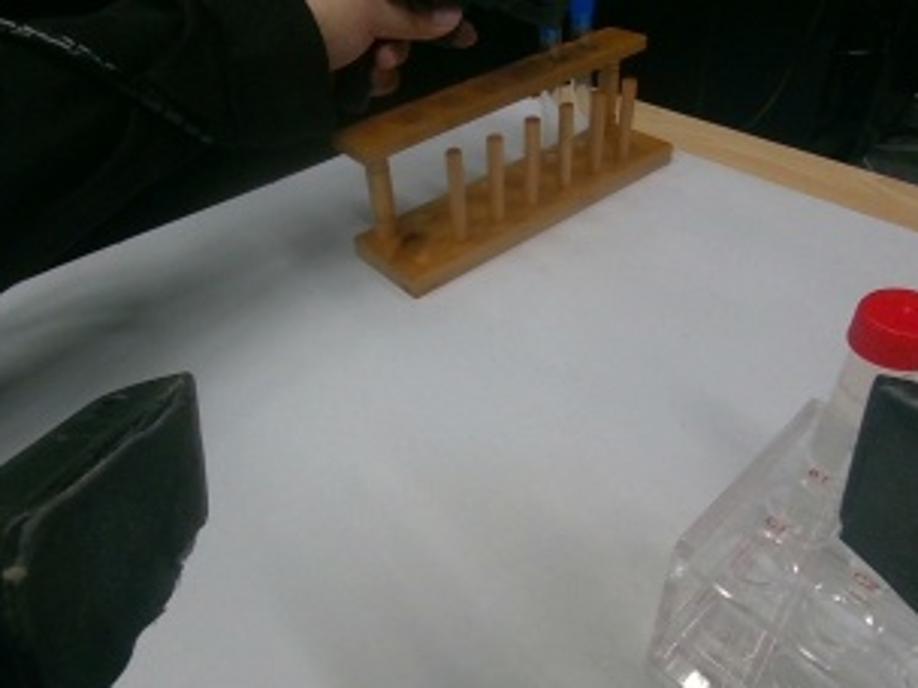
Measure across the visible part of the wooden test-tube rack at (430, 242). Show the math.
Actual size ≈ 10.2 cm
Opposite edges: (477, 80), (536, 235)
Apparent size = √((536 − 477)² + (235 − 80)²) = 166 px
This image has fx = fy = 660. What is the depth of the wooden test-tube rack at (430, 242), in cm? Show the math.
Depth = focal length × actual size / apparent size = 660 × 10.2 / 166 = 40.6 cm
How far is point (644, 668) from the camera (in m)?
0.226
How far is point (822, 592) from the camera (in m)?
0.169
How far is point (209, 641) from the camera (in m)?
0.246
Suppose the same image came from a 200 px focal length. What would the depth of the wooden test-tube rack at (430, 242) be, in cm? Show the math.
Depth = focal length × actual size / apparent size = 200 × 10.2 / 166 = 12.3 cm
